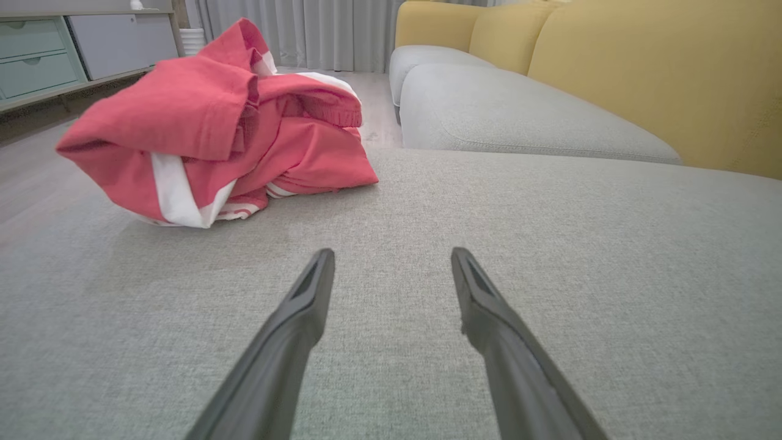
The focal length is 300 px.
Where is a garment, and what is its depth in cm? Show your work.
Pixel: (223, 135)
Edge pixels: (76, 164), (351, 89)
Size in pixels = √((351 - 76)² + (164 - 89)²) = 285 px
Real size ≈ 19.4 cm
Distance = focal length × real size / size in pixels = 300 × 19.4 / 285 = 20.4 cm
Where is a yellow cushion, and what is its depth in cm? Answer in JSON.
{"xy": [672, 62], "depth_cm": 70.5}
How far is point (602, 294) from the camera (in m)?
0.191
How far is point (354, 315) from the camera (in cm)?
17.1
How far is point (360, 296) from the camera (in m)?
0.182
